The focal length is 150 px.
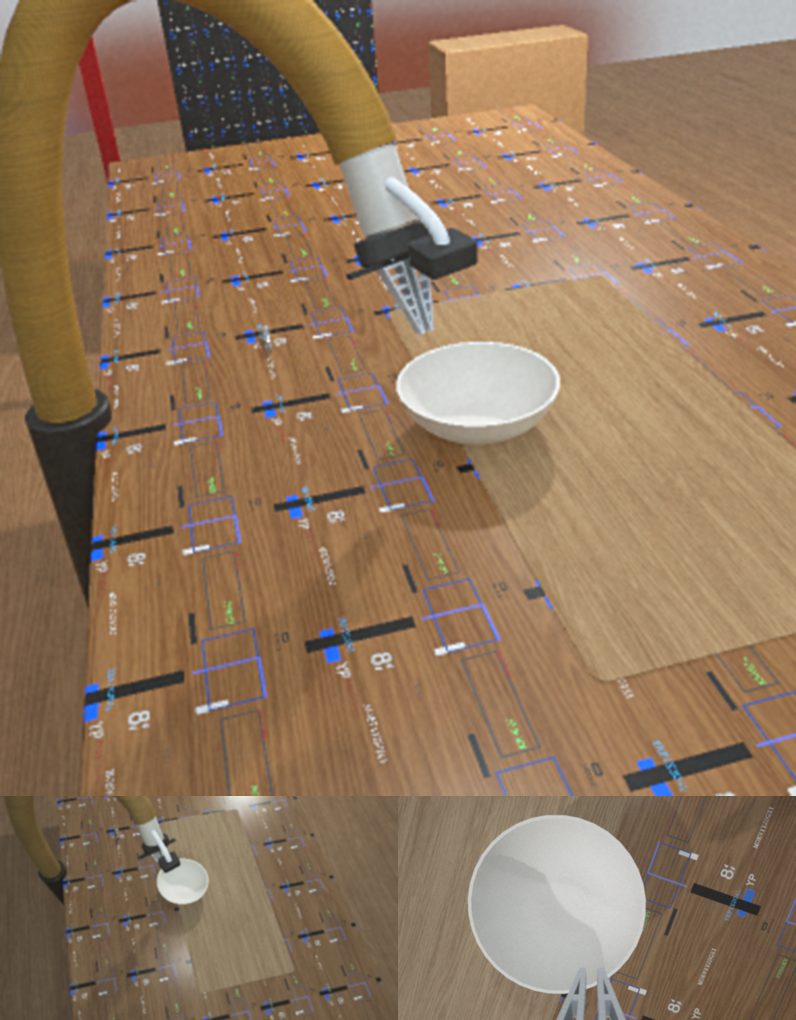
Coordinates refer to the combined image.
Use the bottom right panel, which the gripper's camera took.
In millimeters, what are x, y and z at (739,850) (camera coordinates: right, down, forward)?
(174, -69, 185)

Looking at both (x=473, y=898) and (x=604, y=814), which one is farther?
(x=604, y=814)

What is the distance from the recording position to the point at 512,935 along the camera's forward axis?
172 millimetres

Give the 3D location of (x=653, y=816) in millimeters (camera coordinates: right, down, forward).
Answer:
(69, -111, 185)

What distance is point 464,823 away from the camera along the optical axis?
189 millimetres

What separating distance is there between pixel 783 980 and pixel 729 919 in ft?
0.348

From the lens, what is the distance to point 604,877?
0.581ft

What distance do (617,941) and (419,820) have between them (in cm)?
28.5

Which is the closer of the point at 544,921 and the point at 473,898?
the point at 473,898

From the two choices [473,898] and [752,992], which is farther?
[752,992]

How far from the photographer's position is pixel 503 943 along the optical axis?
16.3 cm

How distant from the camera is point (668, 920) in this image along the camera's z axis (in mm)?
192

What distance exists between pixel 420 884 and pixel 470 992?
0.154 m

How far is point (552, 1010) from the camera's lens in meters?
0.201

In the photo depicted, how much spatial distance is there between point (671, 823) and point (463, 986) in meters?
0.339

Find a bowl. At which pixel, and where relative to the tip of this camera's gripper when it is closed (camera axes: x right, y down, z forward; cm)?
(556, 903), offset (-4.7, -4.5, 10.0)

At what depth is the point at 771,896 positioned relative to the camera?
0.188 m

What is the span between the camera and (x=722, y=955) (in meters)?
0.193
